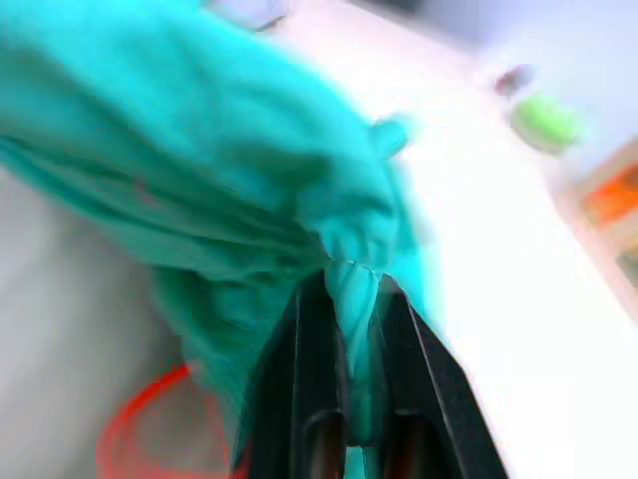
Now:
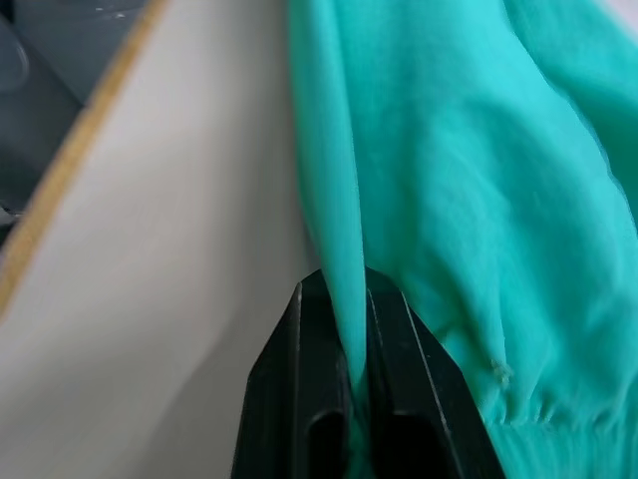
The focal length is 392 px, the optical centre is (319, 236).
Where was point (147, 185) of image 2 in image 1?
out of view
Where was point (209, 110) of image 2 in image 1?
out of view
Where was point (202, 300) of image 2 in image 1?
out of view
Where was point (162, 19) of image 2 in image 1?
out of view
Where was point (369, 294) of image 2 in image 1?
on the gripper
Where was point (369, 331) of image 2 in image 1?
on the gripper
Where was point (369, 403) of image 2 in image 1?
on the gripper
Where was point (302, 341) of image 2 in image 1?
on the gripper
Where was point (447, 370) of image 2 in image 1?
on the gripper
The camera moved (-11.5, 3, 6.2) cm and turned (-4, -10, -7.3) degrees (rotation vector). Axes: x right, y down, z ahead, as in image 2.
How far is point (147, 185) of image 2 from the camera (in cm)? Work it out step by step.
Match in image 1: out of view, so can't triangulate
Depth ≈ 10.9 cm
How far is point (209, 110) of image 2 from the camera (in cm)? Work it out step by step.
Match in image 1: out of view, so can't triangulate
Depth ≈ 13.0 cm
